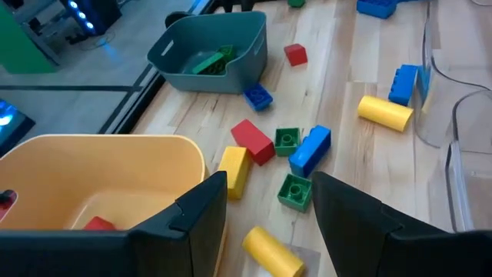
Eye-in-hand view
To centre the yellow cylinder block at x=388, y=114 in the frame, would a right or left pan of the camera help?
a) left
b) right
b

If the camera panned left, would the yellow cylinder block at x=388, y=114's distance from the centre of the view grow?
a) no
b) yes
b

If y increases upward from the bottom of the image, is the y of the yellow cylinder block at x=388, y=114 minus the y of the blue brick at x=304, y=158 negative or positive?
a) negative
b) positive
b

